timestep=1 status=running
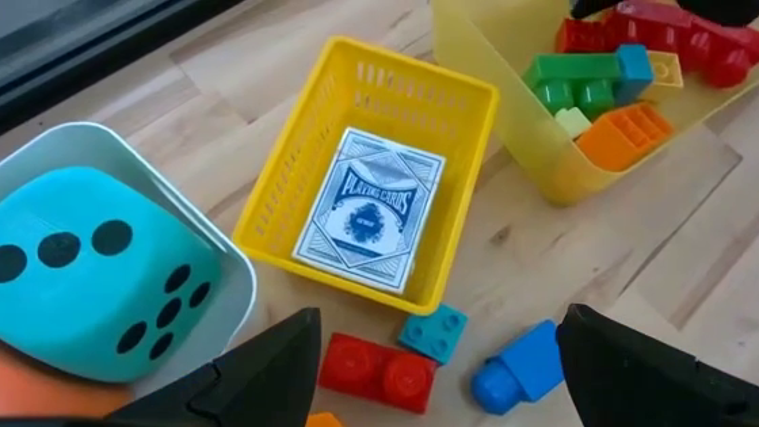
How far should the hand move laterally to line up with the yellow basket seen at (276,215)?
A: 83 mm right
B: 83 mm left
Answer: B
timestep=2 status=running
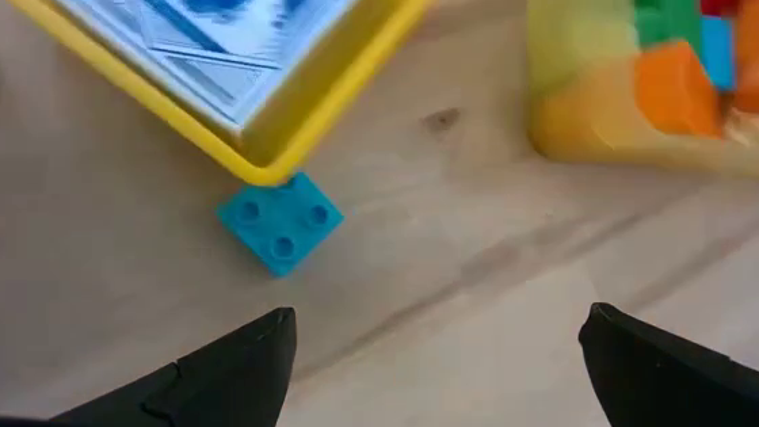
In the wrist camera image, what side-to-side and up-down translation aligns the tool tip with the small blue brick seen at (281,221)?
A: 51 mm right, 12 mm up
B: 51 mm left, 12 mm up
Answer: B
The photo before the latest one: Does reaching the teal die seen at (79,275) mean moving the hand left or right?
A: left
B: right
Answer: A
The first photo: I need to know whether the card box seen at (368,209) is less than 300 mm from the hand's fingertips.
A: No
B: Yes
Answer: B
